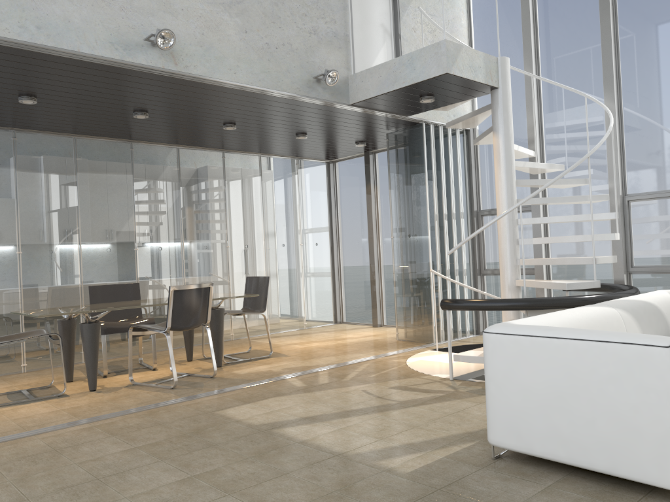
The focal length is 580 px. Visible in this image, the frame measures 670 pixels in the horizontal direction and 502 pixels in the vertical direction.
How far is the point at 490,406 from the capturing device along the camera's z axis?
9.89ft

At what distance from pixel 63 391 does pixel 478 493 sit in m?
3.95

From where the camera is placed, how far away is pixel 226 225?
26.8 feet

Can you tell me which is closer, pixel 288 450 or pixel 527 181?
pixel 288 450

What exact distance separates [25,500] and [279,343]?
4914mm

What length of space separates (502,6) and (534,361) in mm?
5830

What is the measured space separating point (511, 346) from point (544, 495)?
0.69 meters

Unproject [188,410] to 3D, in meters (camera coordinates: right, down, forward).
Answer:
(-1.11, 1.21, 4.41)

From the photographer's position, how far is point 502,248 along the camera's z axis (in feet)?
18.8

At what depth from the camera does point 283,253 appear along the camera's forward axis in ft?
29.1

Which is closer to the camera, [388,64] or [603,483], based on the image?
[603,483]

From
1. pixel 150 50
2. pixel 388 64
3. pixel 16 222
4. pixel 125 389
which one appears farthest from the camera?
pixel 16 222

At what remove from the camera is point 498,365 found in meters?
2.97

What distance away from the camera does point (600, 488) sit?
2.64m

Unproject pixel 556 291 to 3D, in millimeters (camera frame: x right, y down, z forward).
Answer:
(2615, 483, 6850)

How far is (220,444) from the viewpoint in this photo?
11.6 feet

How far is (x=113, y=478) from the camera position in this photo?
10.1 feet

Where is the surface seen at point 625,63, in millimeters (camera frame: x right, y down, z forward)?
(3103, -2012, 6205)

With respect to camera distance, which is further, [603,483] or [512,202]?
[512,202]

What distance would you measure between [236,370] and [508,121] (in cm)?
369

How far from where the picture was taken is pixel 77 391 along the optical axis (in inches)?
208

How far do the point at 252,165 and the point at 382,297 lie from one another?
281 cm

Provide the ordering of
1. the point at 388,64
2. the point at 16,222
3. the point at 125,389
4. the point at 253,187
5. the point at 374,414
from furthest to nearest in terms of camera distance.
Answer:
the point at 253,187
the point at 16,222
the point at 388,64
the point at 125,389
the point at 374,414
